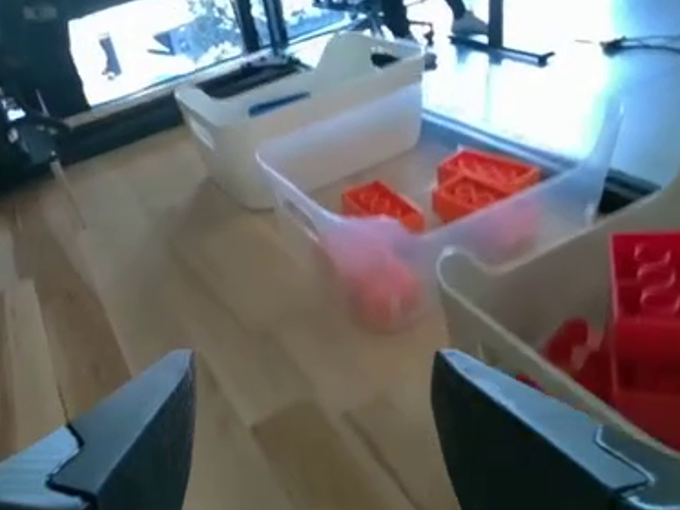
Estimate the true distance between the spot at (x=391, y=155) and the spot at (x=245, y=458). [centimetres] About 32.6 centimeters apart.
Estimate the true distance between the spot at (x=319, y=20) and the spot at (x=443, y=146). [centimetres] About 329.6 centimeters apart.
Estimate the true distance between the spot at (x=668, y=95) and the spot at (x=310, y=132). [centimetres] About 263.3 centimeters apart.
Where along the depth axis is the spot at (x=391, y=155), counting from the camera? [centimetres] Close to 53.7 centimeters.
Depth reading at the spot at (x=245, y=458)? [centimetres] About 28.6 centimeters from the camera.
Tell me how far into the scene the spot at (x=443, y=146) sits, measured from the camera. [centimetres] About 53.8 centimeters from the camera.
Of the spot at (x=310, y=132) and the spot at (x=668, y=95), which one is farther from the camera? It would be the spot at (x=668, y=95).
